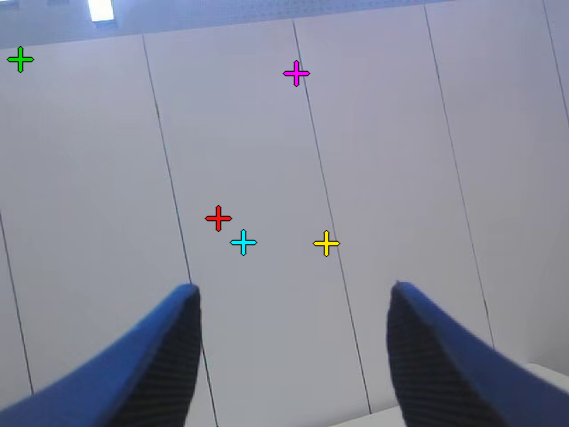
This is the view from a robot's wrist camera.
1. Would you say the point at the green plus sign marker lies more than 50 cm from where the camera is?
Yes
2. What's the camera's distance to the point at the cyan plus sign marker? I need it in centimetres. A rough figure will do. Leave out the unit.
110
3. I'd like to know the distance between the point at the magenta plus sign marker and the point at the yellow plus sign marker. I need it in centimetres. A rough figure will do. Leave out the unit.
45
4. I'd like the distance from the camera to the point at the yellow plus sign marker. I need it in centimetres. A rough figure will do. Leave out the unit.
114
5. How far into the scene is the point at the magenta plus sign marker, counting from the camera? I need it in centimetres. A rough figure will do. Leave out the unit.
114
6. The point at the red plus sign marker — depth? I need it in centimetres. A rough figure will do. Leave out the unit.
109
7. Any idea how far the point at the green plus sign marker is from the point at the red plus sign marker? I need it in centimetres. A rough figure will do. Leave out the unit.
58
